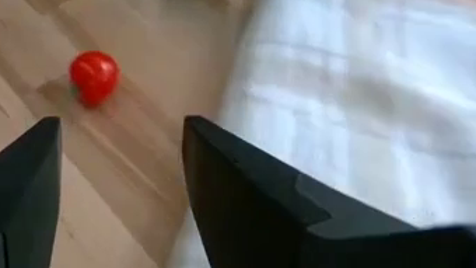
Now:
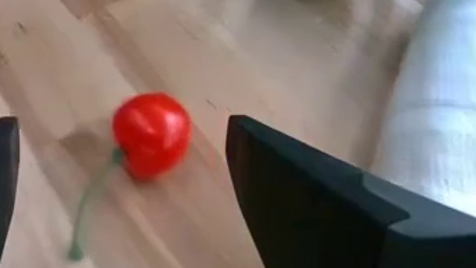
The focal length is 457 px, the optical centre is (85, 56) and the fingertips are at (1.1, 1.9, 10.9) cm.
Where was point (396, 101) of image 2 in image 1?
[243, 46]
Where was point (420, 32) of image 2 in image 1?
[260, 4]
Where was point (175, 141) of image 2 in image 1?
[109, 79]
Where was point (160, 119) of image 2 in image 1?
[97, 66]
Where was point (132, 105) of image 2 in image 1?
[79, 60]
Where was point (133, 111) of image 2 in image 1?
[80, 63]
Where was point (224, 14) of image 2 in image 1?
[141, 4]
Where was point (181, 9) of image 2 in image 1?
[111, 3]
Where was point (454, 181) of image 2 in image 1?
[273, 84]
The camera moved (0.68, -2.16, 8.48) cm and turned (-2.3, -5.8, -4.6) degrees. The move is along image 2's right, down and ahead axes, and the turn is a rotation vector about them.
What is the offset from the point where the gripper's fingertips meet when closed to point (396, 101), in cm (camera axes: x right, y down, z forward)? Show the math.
In image 1: (243, 46)
Lens distortion: small
Corrected for the turn = (243, 46) rotated by (2.3, 5.8, 4.6) degrees = (298, 42)
Shift in x = 298 - 396 = -98 px
Pixels from centre = 298 - 85 = 213 px
Depth = (focal length * move right - pixels from centre * move ahead) / shift = (457 * 0.68 - 213 * 8.48) / (-98) = (310.76 - 1806.24) / (-98) = -1495.48 / (-98) = 15.3 cm
Right of the camera = (x - centre x) * depth / focal length = (396 - 85) * 15.3 / 457 = 10.4 cm
Down from the camera = (y - centre y) * depth / focal length = (101 - 56) * 15.3 / 457 = 1.5 cm
From the fingertips = (right, down, depth) - fingertips = (10.4, 1.5, 15.3) - (1.1, 1.9, 10.9) = (9.3, -0.4, 4.4) cm
Is that point where the fingertips would close? no
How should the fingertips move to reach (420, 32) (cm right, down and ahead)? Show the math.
In image 1: (260, 4)
Lens distortion: small
Corrected for the turn = (260, 4) rotated by (2.3, 5.8, 4.6) degrees = (321, -1)
Shift in x = 321 - 420 = -99 px
Pixels from centre = 321 - 85 = 236 px
Depth = (focal length * move right - pixels from centre * move ahead) / shift = (457 * 0.68 - 236 * 8.48) / (-99) = (310.76 - 2001.28) / (-99) = -1690.52 / (-99) = 17.1 cm
Right of the camera ~ 12.7 cm
Down from the camera ~ -0.9 cm
From the fingertips = (right, down, depth) - fingertips = (12.7, -0.9, 17.1) - (1.1, 1.9, 10.9) = (11.6, -2.8, 6.2) cm
Is that point where the fingertips would close? no
